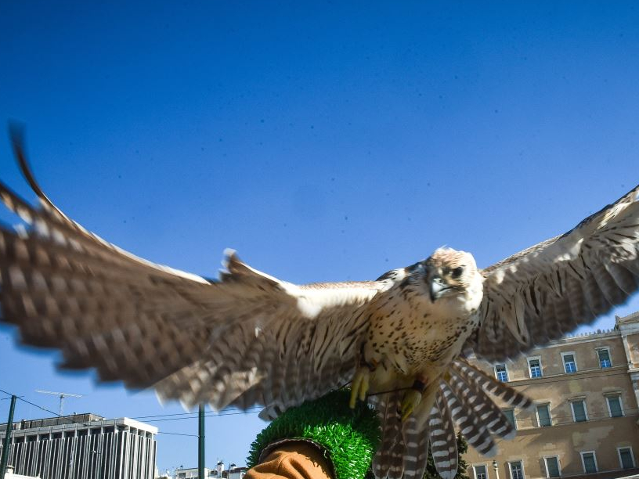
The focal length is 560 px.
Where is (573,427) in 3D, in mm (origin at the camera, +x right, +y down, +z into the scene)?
(23305, 17335, 49572)

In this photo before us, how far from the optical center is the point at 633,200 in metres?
3.69

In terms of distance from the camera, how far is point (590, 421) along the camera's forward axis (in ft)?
163

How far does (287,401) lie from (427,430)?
1232mm

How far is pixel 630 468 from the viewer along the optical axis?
155 feet

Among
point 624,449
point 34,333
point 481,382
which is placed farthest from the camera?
point 624,449

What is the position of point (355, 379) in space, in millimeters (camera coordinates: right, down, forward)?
(199, 778, 3108)

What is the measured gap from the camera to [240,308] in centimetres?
278

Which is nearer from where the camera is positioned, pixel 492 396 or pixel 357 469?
pixel 357 469

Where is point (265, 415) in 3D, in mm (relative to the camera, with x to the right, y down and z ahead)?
(-291, 969, 3116)

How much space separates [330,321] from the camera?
3.06 meters

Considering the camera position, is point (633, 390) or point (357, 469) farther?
point (633, 390)

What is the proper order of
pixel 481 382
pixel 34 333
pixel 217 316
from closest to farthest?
pixel 34 333
pixel 217 316
pixel 481 382

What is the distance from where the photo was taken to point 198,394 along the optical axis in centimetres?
277

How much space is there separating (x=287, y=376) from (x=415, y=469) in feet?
4.32

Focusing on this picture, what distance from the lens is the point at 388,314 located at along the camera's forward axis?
10.6 feet

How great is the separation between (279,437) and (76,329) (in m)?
0.94

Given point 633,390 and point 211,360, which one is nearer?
point 211,360

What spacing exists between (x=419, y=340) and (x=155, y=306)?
4.78 ft

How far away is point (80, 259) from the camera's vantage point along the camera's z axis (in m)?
2.41

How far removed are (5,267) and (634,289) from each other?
4.02 metres

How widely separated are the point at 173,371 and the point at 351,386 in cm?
98

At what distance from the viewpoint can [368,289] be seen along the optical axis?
3.18 meters
